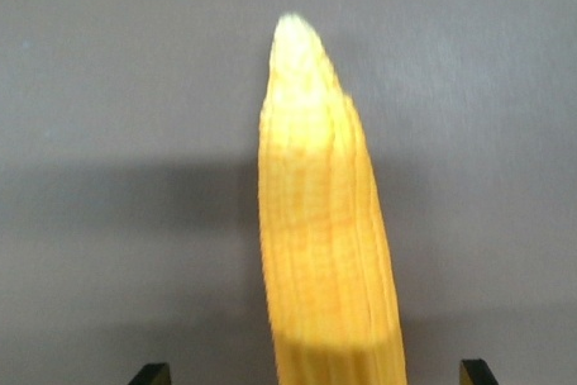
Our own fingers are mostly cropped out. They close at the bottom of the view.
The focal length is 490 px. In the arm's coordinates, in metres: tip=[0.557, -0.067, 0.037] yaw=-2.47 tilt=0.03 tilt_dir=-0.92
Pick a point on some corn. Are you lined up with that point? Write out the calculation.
Corn: pixel (334, 318)
Spot straight below the gripper: (317, 369)
Gap right in the picture ~ 0.007 m
Gap up in the picture ~ 0.018 m
Picture right, in the arm's axes = (cos(yaw), sin(yaw)) = (cos(-2.47), sin(-2.47)) = (-0.783, -0.622)
Picture up, in the arm's axes = (-sin(yaw), cos(yaw)) = (0.622, -0.783)
Move = gap right * picture right + gap up * picture up = 0.007 * (-0.783, -0.622) + 0.018 * (0.622, -0.783) = (0.006, -0.018) m
New position = tip + move = (0.557, -0.067) + (0.006, -0.018) = (0.563, -0.085) m
Distance to move = sqrt(0.006**2 + (-0.018)**2) = 0.019 m
Lined up (within 0.02 m)? 0.019 < 0.02, so yes
